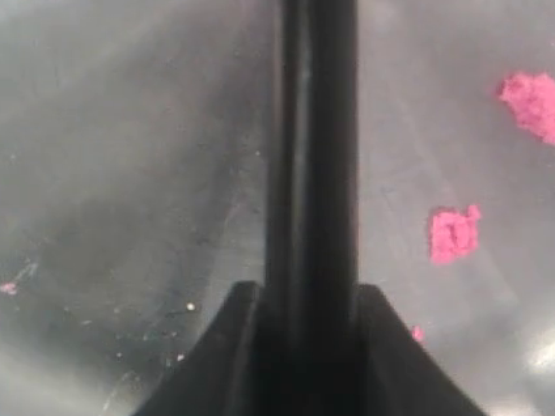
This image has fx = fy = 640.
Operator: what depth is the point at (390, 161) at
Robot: 147 millimeters.
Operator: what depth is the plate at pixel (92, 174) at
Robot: 147 millimeters.
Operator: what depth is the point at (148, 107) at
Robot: 144 millimeters.
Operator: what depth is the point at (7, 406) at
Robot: 148 millimeters.
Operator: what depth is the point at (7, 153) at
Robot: 146 millimeters.
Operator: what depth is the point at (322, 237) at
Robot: 104 millimeters.
